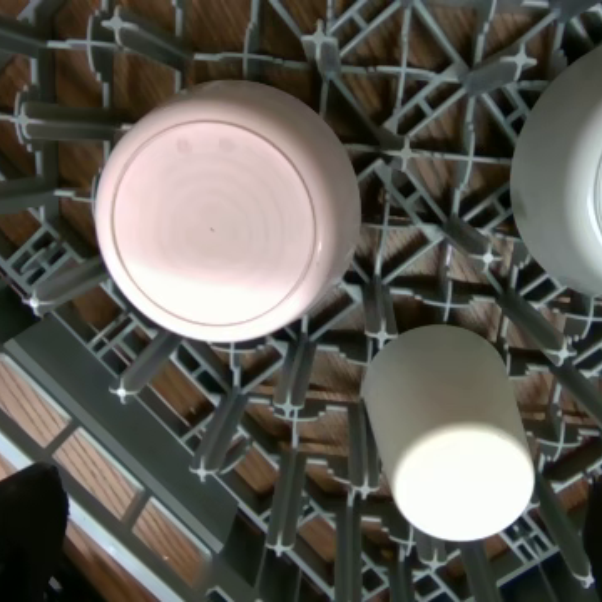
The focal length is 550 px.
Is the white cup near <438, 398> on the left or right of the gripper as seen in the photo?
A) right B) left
A) right
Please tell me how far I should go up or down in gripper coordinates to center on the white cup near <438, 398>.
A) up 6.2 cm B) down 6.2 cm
B) down 6.2 cm
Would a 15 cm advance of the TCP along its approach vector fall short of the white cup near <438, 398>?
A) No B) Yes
A) No
